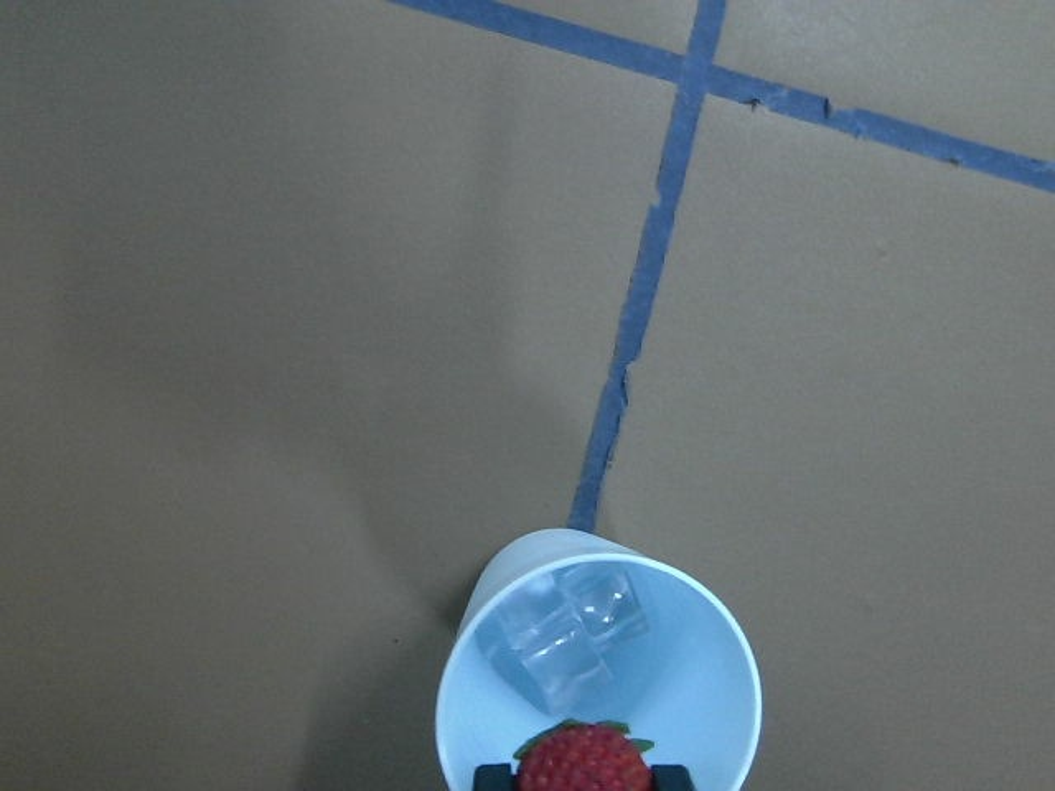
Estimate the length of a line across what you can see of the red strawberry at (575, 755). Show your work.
Actual size ≈ 2.6 cm
Edges: (515, 755), (640, 755)
Apparent size = 640 - 515 = 125 px
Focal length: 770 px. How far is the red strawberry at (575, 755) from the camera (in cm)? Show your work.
Distance = focal length · actual size / apparent size = 770 · 2.6 / 125 = 16.0 cm
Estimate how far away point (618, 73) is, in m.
0.258
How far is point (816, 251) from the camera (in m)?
0.267
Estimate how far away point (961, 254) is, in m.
0.272
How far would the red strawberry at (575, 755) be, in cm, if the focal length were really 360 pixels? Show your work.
Distance = focal length · actual size / apparent size = 360 · 2.6 / 125 = 7.5 cm
